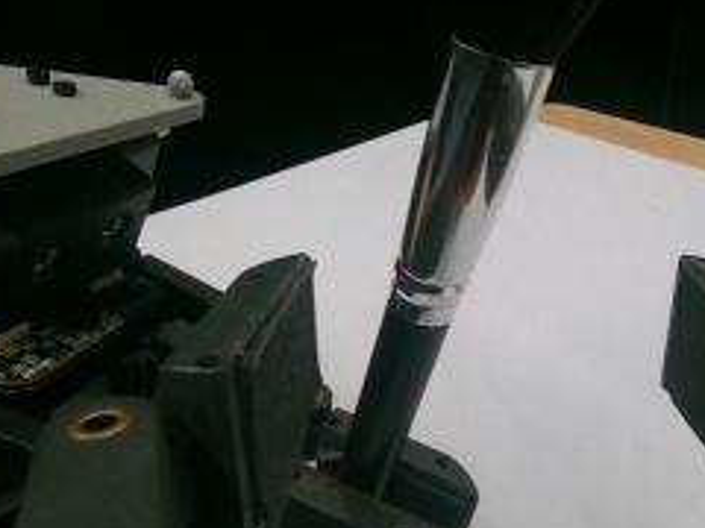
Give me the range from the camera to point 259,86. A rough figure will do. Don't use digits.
one hundred seventeen centimetres
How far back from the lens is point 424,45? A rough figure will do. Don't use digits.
one hundred forty centimetres
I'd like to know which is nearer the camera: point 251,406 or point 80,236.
point 251,406
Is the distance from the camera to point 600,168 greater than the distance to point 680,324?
yes
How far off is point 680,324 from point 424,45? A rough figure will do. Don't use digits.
one hundred forty centimetres
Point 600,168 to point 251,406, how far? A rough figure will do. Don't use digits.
forty-three centimetres
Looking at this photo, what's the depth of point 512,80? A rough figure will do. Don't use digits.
nine centimetres
